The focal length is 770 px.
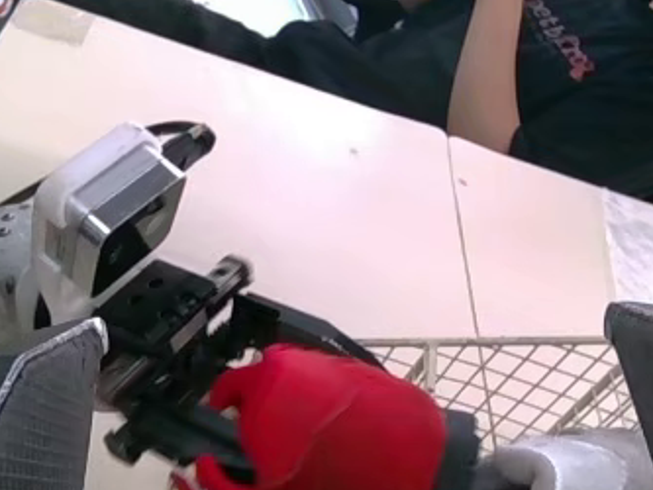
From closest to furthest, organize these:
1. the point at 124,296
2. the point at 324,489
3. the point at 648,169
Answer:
the point at 324,489 < the point at 124,296 < the point at 648,169

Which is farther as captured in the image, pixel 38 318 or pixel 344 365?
pixel 38 318

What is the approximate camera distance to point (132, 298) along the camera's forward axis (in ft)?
0.86

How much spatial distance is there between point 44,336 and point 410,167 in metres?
0.59

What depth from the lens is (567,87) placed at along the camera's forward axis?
941mm

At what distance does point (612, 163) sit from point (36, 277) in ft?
2.60

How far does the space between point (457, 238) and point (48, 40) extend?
358 millimetres

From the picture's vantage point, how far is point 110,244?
23.5 cm

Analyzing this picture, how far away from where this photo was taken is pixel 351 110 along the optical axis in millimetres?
696

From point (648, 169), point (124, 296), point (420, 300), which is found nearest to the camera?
point (124, 296)

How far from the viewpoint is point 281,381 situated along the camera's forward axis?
0.19m

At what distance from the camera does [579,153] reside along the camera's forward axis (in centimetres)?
91.8

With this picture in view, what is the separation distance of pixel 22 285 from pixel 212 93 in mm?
371

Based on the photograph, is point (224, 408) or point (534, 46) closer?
point (224, 408)

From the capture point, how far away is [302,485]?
7.10 inches

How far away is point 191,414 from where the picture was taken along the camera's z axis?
23.7cm

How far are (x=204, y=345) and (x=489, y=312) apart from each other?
338mm

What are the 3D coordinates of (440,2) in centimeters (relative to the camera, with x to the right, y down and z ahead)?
(15.2, -32.4, 105.8)

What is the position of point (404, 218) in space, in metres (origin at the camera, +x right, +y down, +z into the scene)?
(0.061, -0.020, 0.610)

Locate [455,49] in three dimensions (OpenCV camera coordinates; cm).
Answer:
(15.8, -23.8, 96.5)

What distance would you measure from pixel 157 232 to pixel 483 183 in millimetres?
468

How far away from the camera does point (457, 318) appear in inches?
21.68

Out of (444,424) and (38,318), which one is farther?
(38,318)
